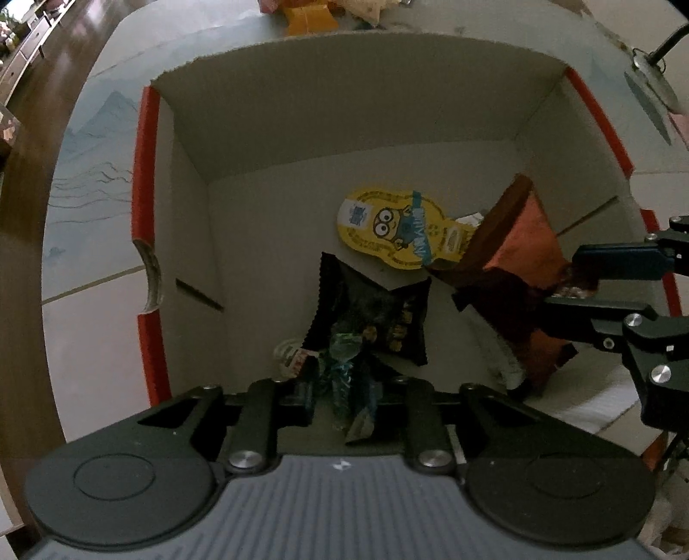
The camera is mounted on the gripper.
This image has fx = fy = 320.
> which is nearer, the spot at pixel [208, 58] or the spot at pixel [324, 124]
The spot at pixel [208, 58]
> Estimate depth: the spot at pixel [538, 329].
About 13.6cm
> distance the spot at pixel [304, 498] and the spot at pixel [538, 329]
About 13.7cm
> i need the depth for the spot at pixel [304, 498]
About 4.8cm
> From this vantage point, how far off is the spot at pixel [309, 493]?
About 4.9cm
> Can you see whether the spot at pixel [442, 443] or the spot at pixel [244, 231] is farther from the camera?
The spot at pixel [244, 231]
